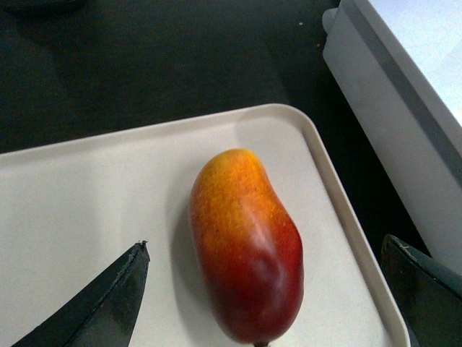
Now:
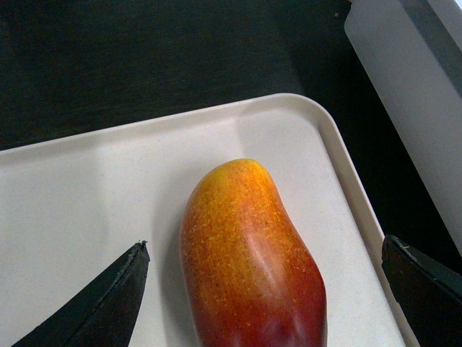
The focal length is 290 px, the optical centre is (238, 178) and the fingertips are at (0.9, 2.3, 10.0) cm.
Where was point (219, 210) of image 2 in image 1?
[219, 180]
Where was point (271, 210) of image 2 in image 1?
[260, 182]
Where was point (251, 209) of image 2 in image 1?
[244, 179]
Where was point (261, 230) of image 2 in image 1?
[251, 193]
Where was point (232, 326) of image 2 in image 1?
[228, 259]
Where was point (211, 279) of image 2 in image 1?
[213, 227]
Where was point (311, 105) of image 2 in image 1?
[296, 113]
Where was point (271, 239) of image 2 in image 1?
[259, 200]
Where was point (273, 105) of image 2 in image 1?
[265, 113]
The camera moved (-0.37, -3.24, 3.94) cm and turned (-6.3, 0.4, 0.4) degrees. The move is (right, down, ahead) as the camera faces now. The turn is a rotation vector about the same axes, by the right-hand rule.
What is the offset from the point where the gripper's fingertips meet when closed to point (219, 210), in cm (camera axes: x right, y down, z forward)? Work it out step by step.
Match in image 1: (219, 180)
Lens distortion: small
Without the rotation = (219, 180) rotated by (6.3, -0.4, -0.4) degrees = (217, 148)
Disparity in y = 148 − 210 = -62 px
Pixels from centre = 148 − 178 = -30 px
Depth = (focal length × move down − pixels from centre × move ahead) / disparity = (290 × (-3.24) − (-30) × 3.94) / (-62) = (-939.6 − (-118.2)) / (-62) = -821.4 / (-62) = 13.2 cm
Right of the camera = (x − centre x) × depth / focal length = (219 − 238) × 13.2 / 290 = -0.9 cm
Down from the camera = (y − centre y) × depth / focal length = (210 − 178) × 13.2 / 290 = 1.5 cm
From the fingertips = (right, down, depth) − fingertips = (-0.9, 1.5, 13.2) − (0.9, 2.3, 10.0) = (-1.8, -0.8, 3.2) cm
Between the fingers? no
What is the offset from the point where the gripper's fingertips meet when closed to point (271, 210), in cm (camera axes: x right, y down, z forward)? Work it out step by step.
Match in image 1: (260, 182)
Lens distortion: small
Without the rotation = (260, 182) rotated by (6.3, -0.4, -0.4) degrees = (258, 150)
Disparity in y = 150 − 210 = -60 px
Pixels from centre = 150 − 178 = -28 px
Depth = (focal length × move down − pixels from centre × move ahead) / disparity = (290 × (-3.24) − (-28) × 3.94) / (-60) = (-939.6 − (-110.32)) / (-60) = -829.28 / (-60) = 13.8 cm
Right of the camera = (x − centre x) × depth / focal length = (271 − 238) × 13.8 / 290 = 1.6 cm
Down from the camera = (y − centre y) × depth / focal length = (210 − 178) × 13.8 / 290 = 1.5 cm
From the fingertips = (right, down, depth) − fingertips = (1.6, 1.5, 13.8) − (0.9, 2.3, 10.0) = (0.7, -0.8, 3.8) cm
Between the fingers? no
